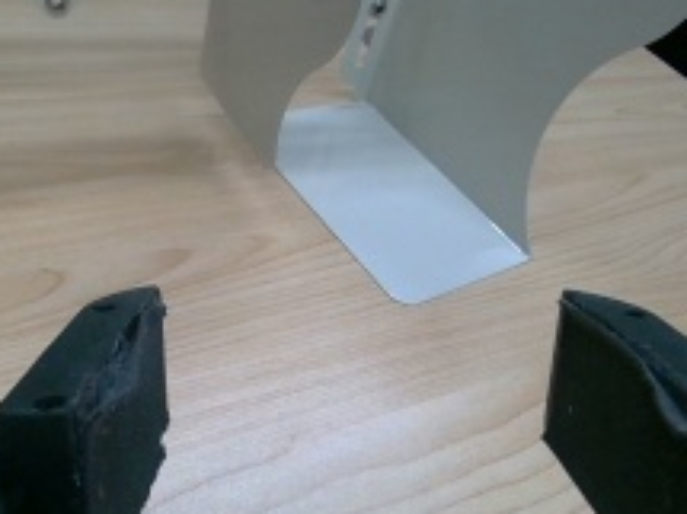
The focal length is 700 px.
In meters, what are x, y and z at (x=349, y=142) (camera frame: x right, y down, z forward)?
(0.002, -0.059, 0.364)

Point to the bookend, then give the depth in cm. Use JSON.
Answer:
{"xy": [429, 110], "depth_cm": 36.3}

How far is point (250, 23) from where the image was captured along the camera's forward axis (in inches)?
11.18

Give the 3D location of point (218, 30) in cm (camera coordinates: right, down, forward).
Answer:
(-5.5, -9.9, 30.6)

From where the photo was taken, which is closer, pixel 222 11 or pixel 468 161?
pixel 222 11

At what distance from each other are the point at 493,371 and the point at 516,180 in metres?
0.102

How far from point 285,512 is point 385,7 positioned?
255 millimetres

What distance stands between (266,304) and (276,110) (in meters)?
0.080

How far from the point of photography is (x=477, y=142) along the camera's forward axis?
0.345m

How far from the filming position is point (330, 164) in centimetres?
34.6

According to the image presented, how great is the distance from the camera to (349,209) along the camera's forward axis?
324 mm

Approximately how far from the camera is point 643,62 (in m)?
0.578

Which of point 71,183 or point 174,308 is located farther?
point 71,183

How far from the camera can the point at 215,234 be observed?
0.938 ft

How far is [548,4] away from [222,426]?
21.6 cm

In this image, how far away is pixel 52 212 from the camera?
26.7 centimetres

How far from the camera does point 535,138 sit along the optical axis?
321 millimetres

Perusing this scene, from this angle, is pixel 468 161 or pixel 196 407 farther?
pixel 468 161
